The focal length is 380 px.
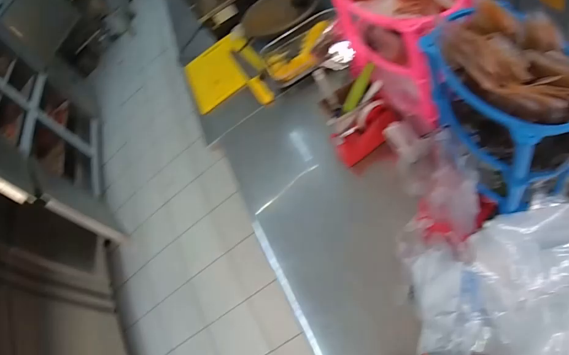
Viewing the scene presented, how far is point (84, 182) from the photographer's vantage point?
2.601m

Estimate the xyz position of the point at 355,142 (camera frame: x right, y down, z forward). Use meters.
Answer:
(0.165, -0.083, 0.880)

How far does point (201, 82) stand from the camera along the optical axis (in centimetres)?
134.6

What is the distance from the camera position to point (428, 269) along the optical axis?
67.0 centimetres

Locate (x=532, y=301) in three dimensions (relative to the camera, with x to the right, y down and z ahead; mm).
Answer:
(450, 223, 553)

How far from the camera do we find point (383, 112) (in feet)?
2.763

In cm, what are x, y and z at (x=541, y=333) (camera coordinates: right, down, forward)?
(46.2, 28.2, 52.5)

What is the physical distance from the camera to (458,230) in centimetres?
66.9

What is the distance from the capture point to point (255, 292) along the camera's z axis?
1.828 meters

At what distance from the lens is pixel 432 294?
64.9 cm

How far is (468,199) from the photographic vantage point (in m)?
0.684

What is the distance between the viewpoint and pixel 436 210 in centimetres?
70.2
